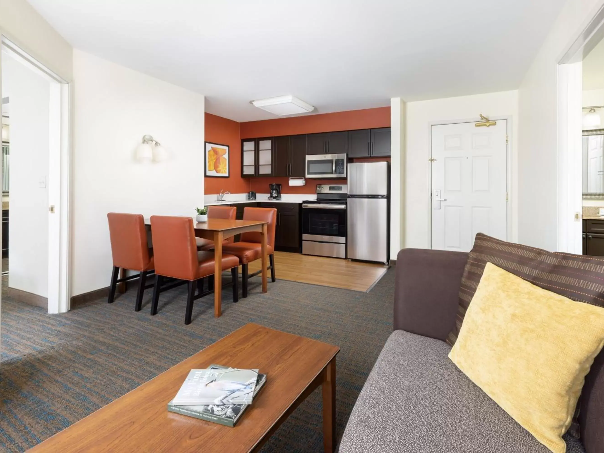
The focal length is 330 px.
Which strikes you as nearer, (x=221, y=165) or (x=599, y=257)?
(x=599, y=257)

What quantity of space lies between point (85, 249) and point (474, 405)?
3.58m

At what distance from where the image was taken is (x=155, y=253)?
9.75ft

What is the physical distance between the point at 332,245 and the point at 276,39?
11.2ft

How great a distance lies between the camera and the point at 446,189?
4.95m

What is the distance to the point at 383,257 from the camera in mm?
5170

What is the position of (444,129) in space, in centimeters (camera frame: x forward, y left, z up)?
(491, -214, 145)

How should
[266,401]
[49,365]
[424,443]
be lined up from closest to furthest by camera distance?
[424,443]
[266,401]
[49,365]

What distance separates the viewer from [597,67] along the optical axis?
3.26 meters

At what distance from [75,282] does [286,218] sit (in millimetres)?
3534

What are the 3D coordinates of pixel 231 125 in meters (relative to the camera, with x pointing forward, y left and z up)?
(6.44, 1.36, 1.94)

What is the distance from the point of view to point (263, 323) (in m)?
2.77

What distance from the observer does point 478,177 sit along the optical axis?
4747mm

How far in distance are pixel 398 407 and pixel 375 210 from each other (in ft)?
14.2

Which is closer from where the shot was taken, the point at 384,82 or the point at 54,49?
the point at 54,49

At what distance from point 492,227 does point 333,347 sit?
13.9ft

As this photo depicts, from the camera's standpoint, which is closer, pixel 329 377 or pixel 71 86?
pixel 329 377

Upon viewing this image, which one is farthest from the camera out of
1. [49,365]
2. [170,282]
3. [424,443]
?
[170,282]

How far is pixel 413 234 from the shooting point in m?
5.18

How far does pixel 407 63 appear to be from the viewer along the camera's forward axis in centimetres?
355

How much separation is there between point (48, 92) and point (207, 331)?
2635 mm

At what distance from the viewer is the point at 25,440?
149 cm

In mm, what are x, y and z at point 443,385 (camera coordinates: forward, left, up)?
(1087, -469, -529)
